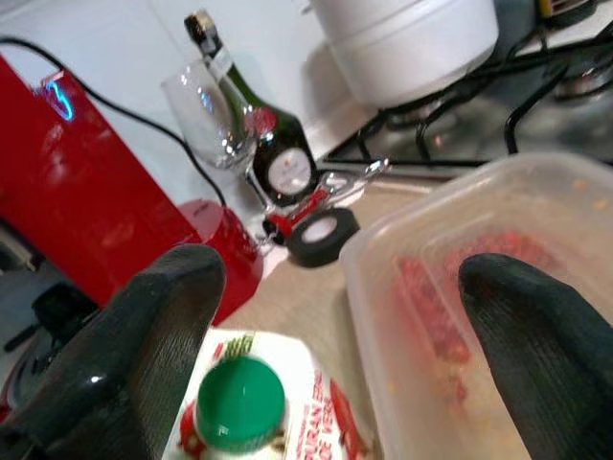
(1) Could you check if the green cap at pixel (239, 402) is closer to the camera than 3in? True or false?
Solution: false
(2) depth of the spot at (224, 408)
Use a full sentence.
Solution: From the viewpoint of this photo, the spot at (224, 408) is 4.9in away.
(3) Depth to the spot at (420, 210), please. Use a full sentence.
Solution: As far as I can tell, the spot at (420, 210) is 9.2in from the camera.
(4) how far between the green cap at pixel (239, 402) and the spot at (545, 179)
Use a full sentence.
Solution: A string stretched from the green cap at pixel (239, 402) to the spot at (545, 179) would measure 7.3in.
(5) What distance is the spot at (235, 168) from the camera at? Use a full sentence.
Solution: The z-distance from the camera to the spot at (235, 168) is 16.9in.
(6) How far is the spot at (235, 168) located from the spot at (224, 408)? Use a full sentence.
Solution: distance from the spot at (235, 168) to the spot at (224, 408) is roughly 13.2in
